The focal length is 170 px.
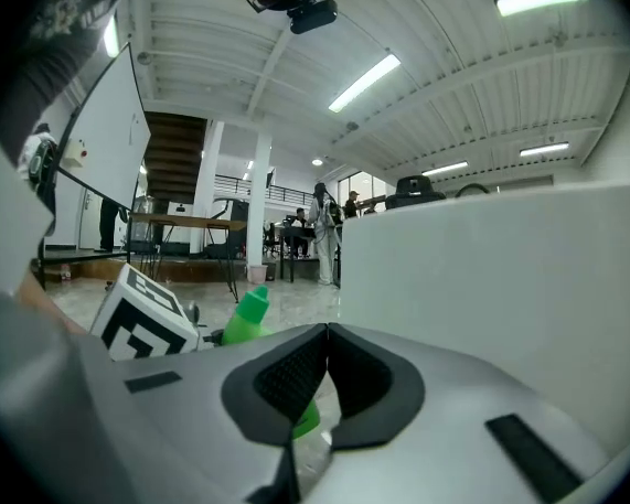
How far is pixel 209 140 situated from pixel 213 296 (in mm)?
2642

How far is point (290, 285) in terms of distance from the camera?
2402 mm

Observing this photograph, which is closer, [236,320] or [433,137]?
[236,320]

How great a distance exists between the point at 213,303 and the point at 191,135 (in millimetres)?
3309

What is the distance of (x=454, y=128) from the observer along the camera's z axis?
2071mm

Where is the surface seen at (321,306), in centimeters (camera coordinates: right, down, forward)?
(5.9, 50.8, 152.9)

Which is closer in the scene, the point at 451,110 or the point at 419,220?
the point at 419,220

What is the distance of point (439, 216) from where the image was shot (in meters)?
0.15

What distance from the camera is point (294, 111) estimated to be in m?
2.39

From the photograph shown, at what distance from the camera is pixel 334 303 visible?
62.34 inches

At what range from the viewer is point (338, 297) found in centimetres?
183.4

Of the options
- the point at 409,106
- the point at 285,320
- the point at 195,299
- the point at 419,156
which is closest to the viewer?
the point at 285,320

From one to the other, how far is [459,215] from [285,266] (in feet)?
9.56

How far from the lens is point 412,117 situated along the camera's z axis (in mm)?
2137

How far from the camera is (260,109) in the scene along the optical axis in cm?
231.7

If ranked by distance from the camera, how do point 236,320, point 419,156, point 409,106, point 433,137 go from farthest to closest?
point 419,156, point 433,137, point 409,106, point 236,320

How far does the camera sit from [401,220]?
7.47 inches

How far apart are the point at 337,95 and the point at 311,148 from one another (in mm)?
1277

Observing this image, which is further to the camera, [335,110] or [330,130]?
[330,130]

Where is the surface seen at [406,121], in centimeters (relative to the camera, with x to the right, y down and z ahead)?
(164.0, -236.0, 226.9)

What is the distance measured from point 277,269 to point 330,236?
3.873ft

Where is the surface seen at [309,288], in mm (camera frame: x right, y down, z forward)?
(-77, 495, 2242)

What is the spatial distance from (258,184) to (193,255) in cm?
153.1
